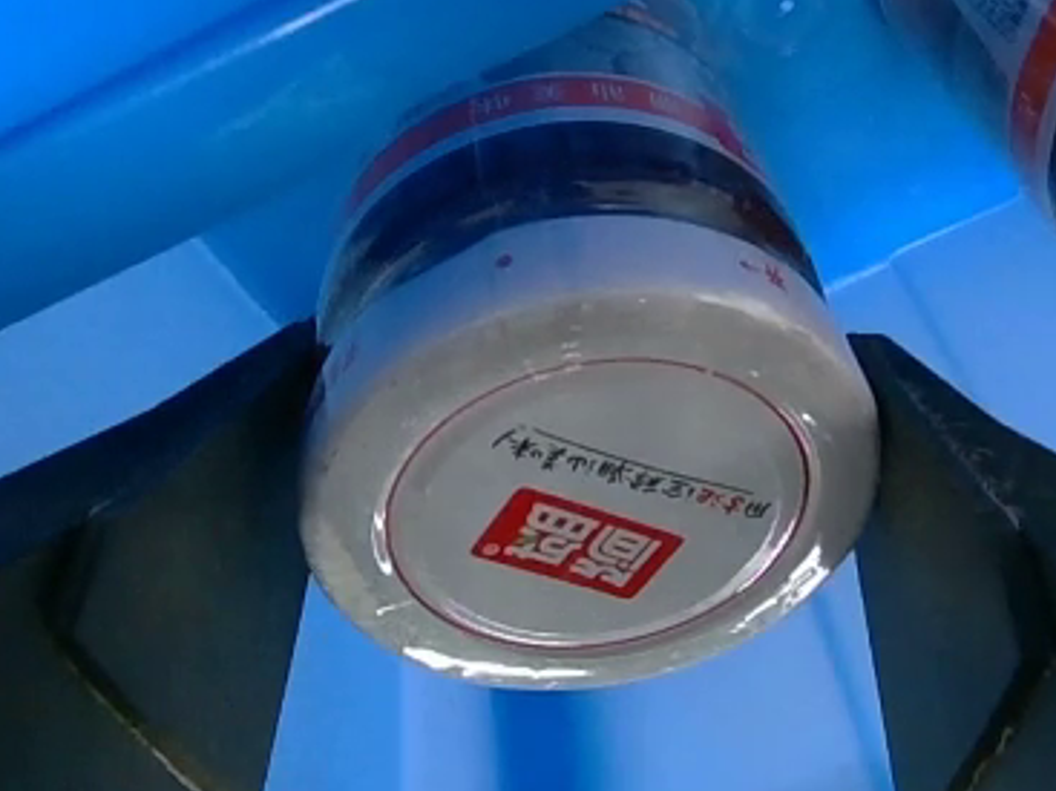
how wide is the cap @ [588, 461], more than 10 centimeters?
nope

